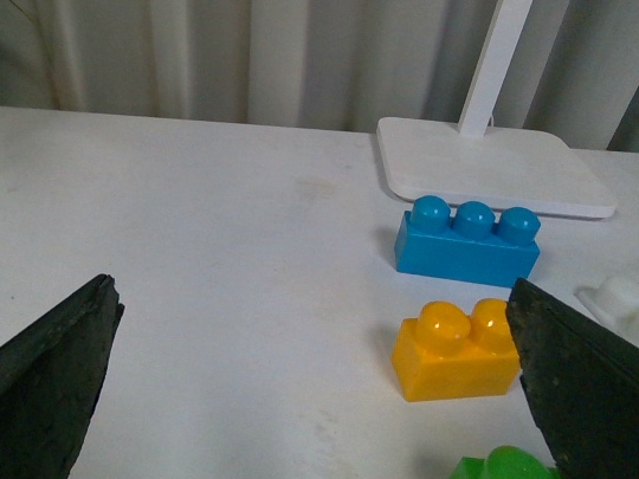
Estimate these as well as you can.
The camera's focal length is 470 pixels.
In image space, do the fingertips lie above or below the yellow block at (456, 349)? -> Above
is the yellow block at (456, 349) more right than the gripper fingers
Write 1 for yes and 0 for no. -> 1
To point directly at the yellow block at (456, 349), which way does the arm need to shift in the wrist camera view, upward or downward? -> Down
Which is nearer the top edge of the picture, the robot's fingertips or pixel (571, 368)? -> The robot's fingertips
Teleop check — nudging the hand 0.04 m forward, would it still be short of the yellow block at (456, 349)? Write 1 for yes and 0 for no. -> 1
